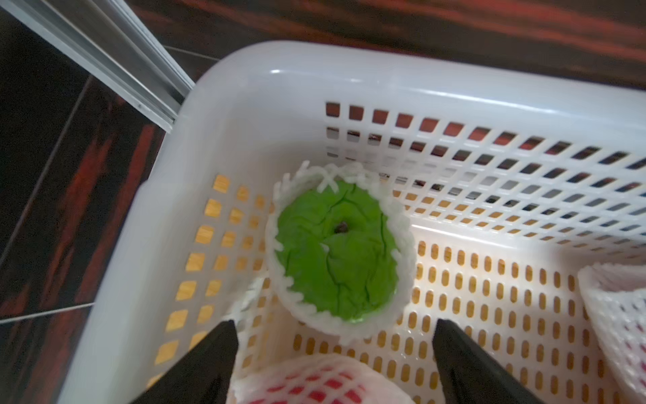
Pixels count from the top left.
Q1. Would the hand remain short of the white basket @ (x=508, y=156) following a 8 cm forward move along its axis? Return JSON.
A1. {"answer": false}

Q2. Does reaching the white basket @ (x=508, y=156) mean moving the hand left or right? Return JSON.
A2. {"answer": "right"}

